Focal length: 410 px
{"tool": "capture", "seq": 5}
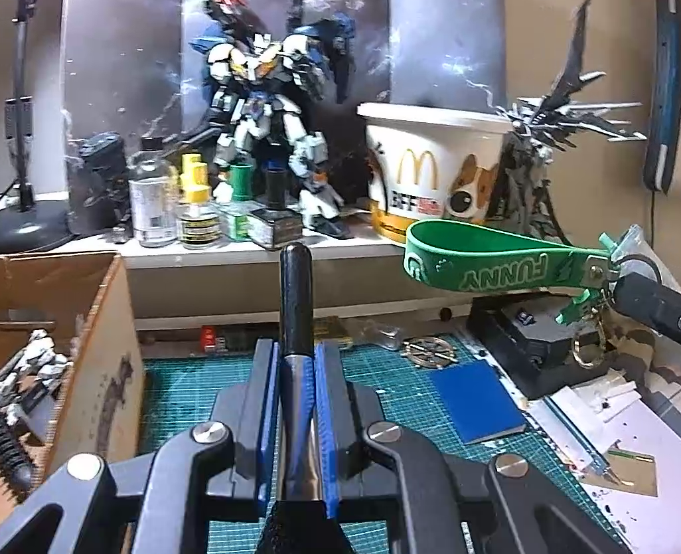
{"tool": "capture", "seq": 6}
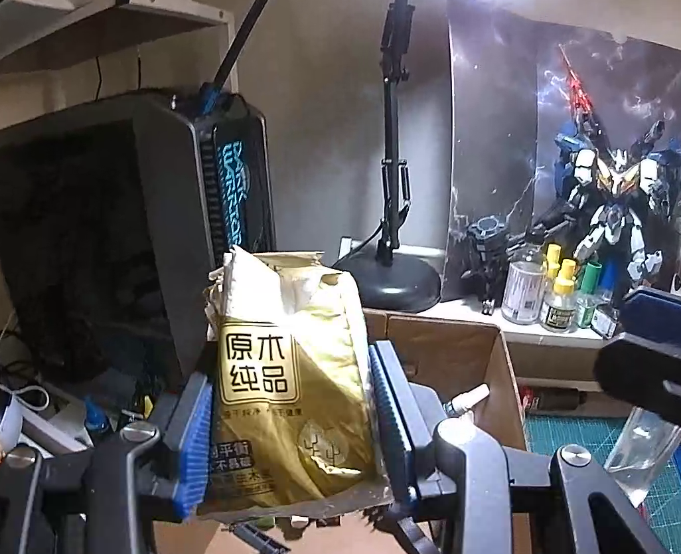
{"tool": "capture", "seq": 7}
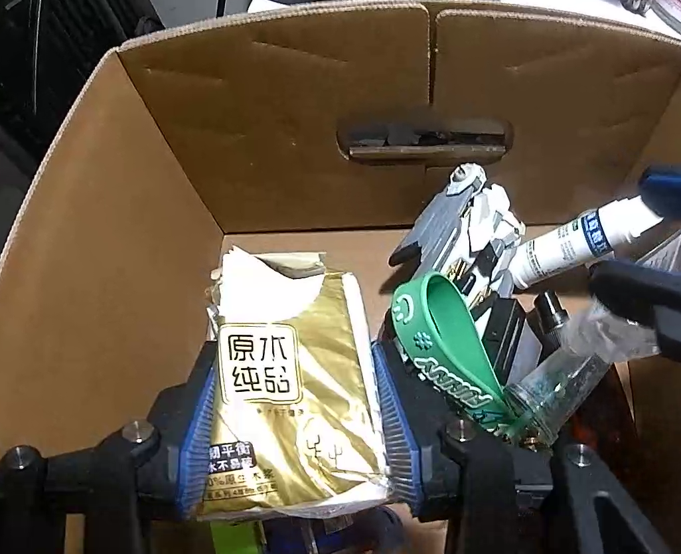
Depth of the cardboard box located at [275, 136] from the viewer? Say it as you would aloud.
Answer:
Eighteen centimetres
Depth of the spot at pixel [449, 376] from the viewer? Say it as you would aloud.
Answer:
Fifteen centimetres
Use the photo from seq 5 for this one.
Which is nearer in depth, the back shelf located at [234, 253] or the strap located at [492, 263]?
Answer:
The strap
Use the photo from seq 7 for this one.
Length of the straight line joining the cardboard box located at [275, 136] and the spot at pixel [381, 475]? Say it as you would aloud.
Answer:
Fifteen centimetres
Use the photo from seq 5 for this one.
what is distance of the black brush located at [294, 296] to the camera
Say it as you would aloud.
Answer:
Thirteen centimetres
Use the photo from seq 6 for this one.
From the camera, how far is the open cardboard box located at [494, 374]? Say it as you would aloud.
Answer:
Forty-three centimetres
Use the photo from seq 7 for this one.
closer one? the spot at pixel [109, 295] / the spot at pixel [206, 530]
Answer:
The spot at pixel [109, 295]
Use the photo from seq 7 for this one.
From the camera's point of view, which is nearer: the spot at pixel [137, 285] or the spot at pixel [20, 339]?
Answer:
The spot at pixel [20, 339]
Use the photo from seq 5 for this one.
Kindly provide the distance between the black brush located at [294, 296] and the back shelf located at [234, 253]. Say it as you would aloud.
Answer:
Twenty-eight centimetres
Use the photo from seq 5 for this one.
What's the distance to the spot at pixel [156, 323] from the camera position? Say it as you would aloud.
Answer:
Forty-eight centimetres
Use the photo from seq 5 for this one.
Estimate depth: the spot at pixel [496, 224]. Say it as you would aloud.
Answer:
Fifty-one centimetres
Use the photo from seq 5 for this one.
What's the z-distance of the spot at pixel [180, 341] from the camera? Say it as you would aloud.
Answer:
Forty-eight centimetres
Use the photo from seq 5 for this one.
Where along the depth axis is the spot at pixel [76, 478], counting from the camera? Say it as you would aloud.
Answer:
Six centimetres
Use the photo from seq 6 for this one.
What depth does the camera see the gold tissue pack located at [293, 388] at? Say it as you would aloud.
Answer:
Ten centimetres
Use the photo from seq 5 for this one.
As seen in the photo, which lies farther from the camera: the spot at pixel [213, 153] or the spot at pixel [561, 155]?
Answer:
The spot at pixel [561, 155]
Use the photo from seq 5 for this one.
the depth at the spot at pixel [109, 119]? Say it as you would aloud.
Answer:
Thirty-eight centimetres
